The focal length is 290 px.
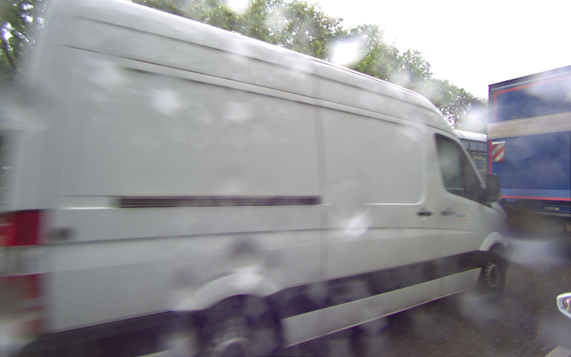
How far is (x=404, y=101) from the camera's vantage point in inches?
119

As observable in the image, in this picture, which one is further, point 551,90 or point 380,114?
point 551,90

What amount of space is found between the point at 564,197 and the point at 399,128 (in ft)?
18.3

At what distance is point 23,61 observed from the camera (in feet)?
4.57

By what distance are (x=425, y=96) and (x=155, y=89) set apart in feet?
8.80

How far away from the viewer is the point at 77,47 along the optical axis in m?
1.56

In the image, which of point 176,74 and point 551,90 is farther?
point 551,90

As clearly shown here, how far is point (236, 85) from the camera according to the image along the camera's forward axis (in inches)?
79.1

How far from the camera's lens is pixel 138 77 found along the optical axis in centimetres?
171

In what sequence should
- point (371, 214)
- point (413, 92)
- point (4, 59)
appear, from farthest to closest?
point (413, 92) → point (371, 214) → point (4, 59)

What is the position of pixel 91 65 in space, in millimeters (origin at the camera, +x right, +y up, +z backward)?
(-1061, 600, -1585)

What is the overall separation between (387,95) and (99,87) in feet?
7.98

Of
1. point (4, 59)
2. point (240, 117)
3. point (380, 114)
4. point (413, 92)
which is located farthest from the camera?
point (413, 92)

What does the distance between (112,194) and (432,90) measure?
299 cm

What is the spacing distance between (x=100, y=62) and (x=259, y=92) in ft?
3.14

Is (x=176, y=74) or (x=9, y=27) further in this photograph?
(x=176, y=74)

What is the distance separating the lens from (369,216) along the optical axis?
2584 millimetres

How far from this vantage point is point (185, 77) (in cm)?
184

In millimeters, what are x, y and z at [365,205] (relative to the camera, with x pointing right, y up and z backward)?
(683, -209, -2559)

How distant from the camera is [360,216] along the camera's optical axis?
2537 millimetres

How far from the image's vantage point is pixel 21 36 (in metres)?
1.40

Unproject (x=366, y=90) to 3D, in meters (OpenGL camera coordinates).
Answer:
(0.74, 0.81, -2.74)

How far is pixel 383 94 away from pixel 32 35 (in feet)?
8.55
